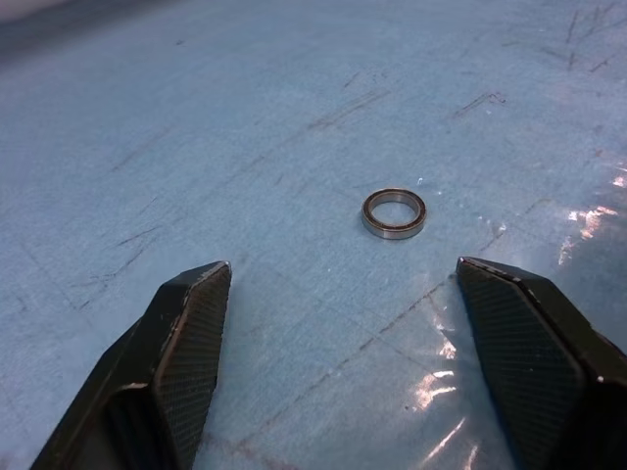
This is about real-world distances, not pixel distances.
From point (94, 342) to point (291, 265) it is 6.2 centimetres.
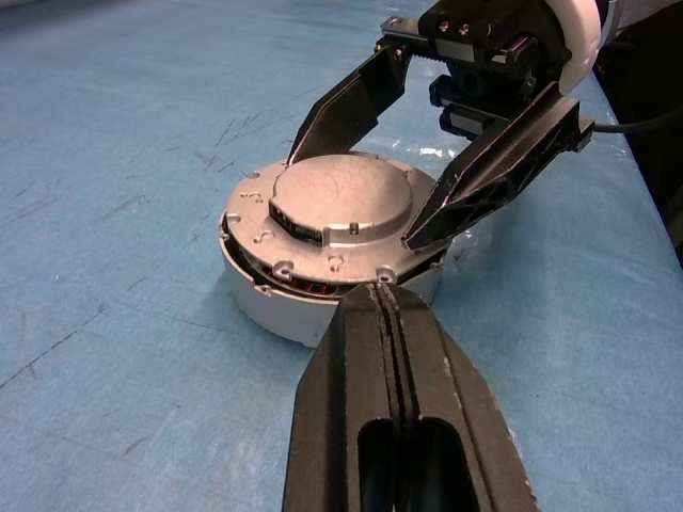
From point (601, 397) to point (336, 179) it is 13.0 centimetres.
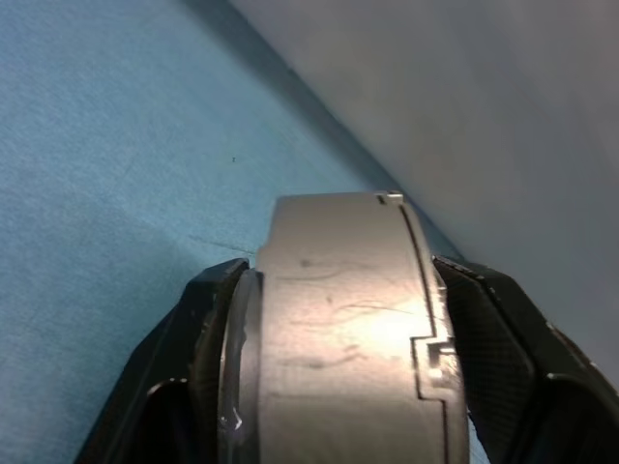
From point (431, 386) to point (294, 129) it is 31.0 centimetres.
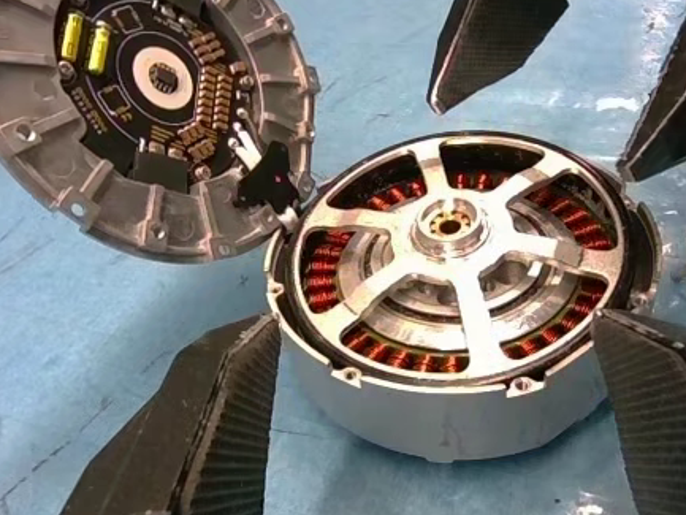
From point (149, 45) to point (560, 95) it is 17.6 centimetres.
